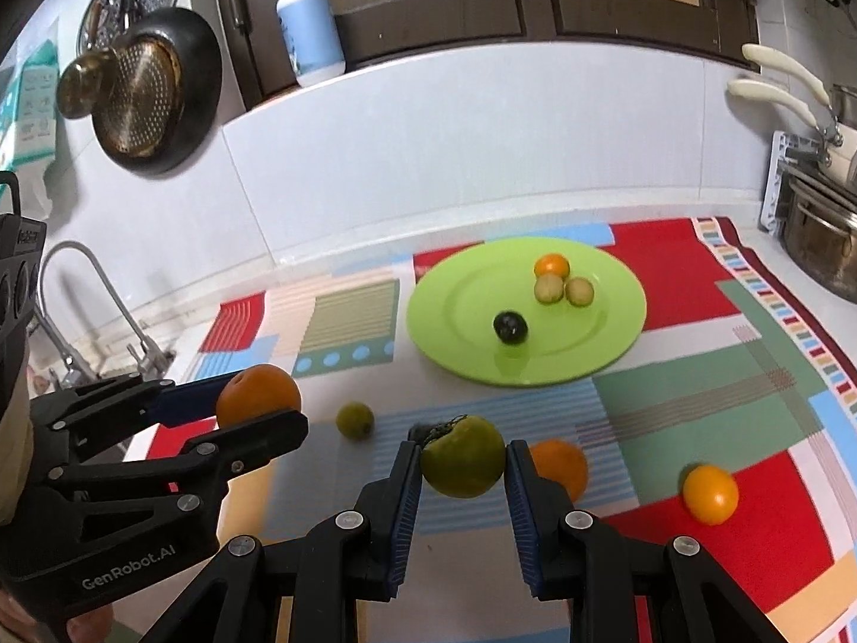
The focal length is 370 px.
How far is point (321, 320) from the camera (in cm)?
38.2
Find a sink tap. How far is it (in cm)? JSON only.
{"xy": [152, 360], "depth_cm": 38.2}
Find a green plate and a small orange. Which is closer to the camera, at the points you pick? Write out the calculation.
Green plate: pixel (455, 305), depth ≈ 34.7 cm
Small orange: pixel (257, 390), depth ≈ 12.9 cm
Comparison: 12.9 < 34.7
Answer: small orange
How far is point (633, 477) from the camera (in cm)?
20.1
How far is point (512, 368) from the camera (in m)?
0.269
